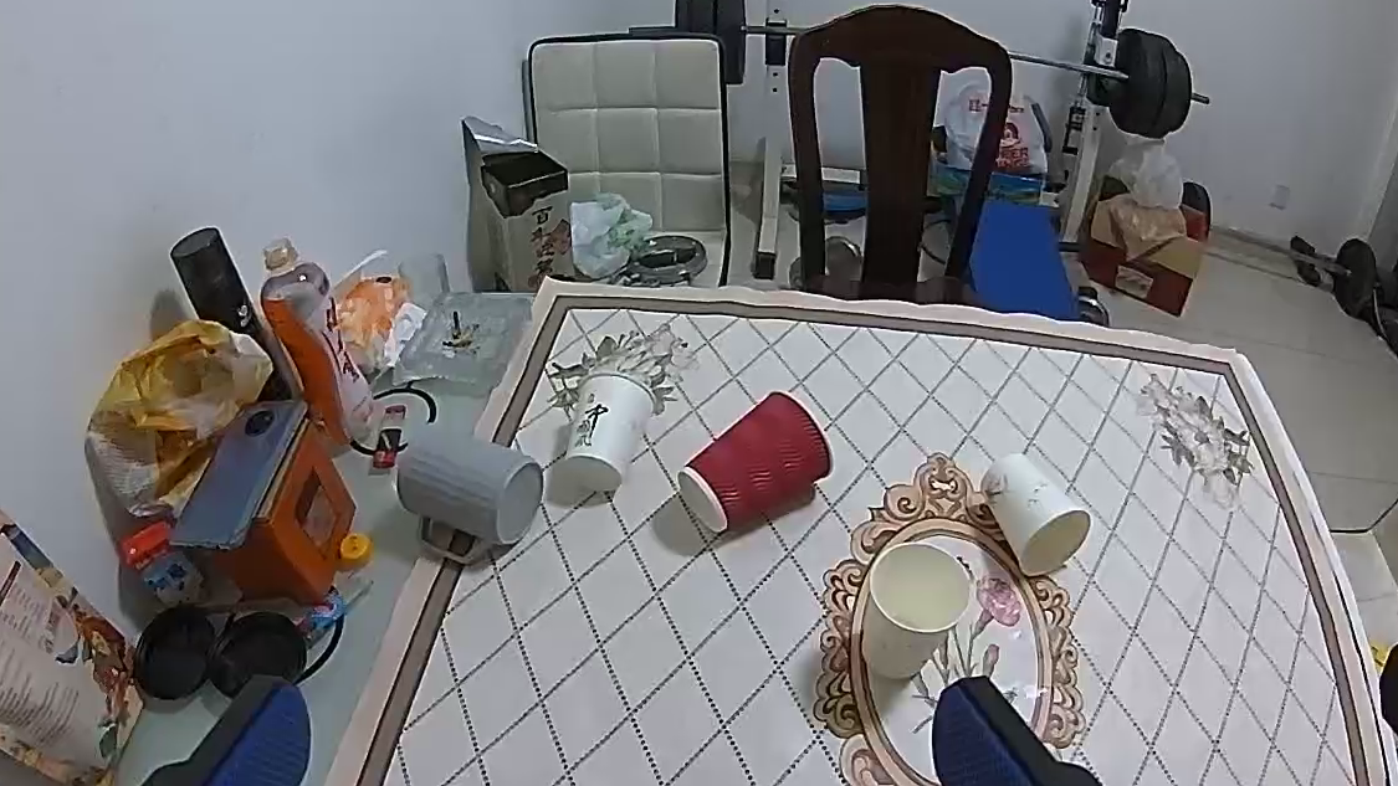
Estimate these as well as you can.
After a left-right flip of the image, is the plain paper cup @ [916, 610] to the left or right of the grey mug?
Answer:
Left
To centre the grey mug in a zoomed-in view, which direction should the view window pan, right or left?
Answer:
Left
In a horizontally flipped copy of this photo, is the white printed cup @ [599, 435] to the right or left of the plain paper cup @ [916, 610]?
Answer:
Right
